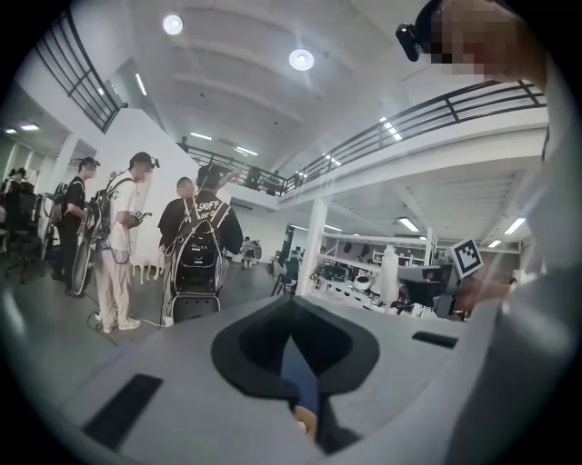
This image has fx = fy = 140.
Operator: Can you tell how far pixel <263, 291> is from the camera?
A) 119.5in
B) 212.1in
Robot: A) 119.5in
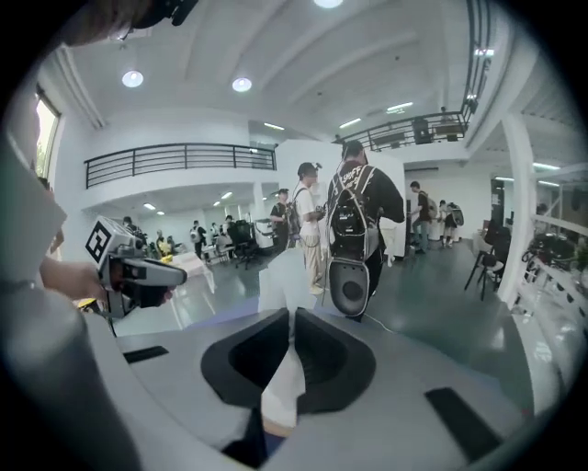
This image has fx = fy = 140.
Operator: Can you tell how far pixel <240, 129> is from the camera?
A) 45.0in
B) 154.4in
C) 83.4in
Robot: B) 154.4in
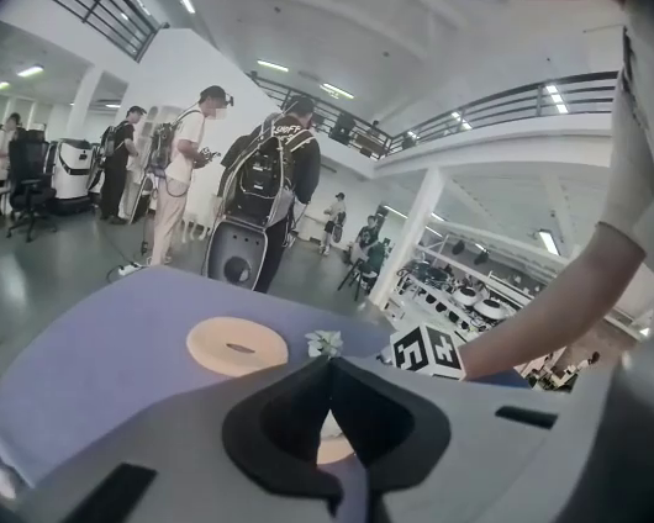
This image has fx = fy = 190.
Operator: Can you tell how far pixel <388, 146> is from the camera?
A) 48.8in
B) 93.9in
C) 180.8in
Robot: C) 180.8in
